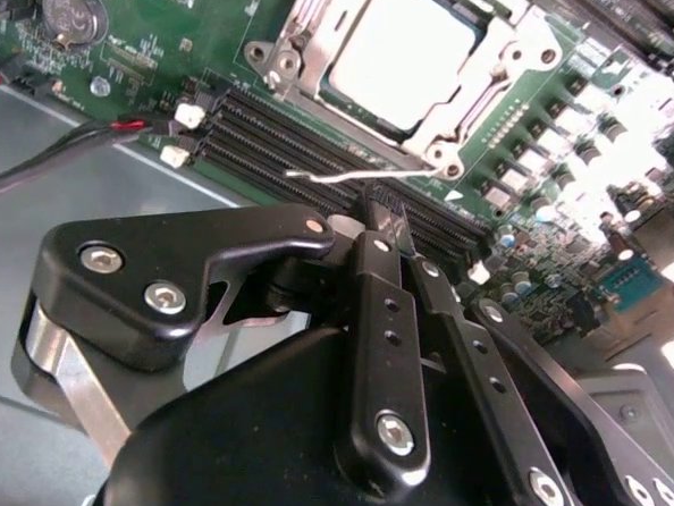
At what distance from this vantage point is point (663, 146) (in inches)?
7.09

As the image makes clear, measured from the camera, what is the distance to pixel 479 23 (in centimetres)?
15.4

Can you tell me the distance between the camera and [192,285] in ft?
0.262

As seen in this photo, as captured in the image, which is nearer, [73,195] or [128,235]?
[128,235]

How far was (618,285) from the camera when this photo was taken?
220mm

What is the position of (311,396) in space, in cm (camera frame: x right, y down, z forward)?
(-0.4, 2.3, 7.3)

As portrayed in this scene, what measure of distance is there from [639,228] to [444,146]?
4.03 inches

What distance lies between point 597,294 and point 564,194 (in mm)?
72

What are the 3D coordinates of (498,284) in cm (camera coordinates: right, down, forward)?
(8.3, 1.6, 23.1)

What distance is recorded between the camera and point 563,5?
0.496 ft

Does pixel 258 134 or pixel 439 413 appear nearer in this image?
pixel 439 413

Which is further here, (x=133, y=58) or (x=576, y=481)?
(x=133, y=58)

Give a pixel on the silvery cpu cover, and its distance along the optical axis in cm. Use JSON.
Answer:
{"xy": [479, 70], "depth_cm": 16.1}

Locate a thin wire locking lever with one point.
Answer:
[369,174]

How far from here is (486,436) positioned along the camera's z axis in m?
0.074

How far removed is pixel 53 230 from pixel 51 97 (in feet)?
0.493

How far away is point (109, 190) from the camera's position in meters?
0.176

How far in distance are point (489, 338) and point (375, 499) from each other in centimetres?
5.2

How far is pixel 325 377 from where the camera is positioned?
0.078 m
